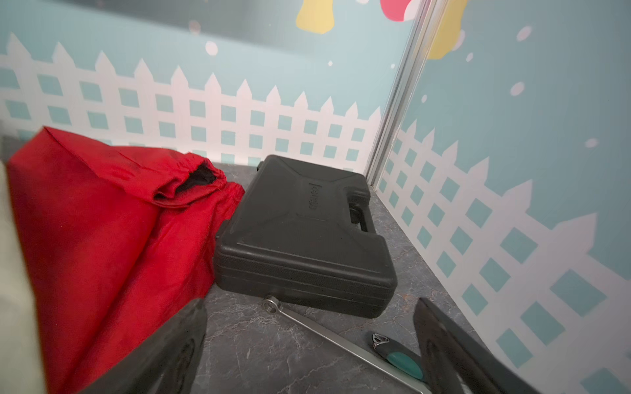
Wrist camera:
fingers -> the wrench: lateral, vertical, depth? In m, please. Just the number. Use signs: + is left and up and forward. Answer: [-0.016, -0.128, +0.076]
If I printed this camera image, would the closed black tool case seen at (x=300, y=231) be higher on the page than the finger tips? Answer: yes
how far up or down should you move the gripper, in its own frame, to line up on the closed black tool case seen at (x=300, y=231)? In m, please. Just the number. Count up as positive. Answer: -0.062
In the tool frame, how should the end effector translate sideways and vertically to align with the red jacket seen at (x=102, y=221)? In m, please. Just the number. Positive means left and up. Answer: [+0.198, -0.029]
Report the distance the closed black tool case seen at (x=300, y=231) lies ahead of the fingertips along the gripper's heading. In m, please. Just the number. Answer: 0.142
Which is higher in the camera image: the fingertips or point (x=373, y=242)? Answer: point (x=373, y=242)
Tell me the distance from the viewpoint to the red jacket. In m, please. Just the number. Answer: 0.208
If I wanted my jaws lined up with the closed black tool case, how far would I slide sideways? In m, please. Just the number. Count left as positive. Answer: +0.013
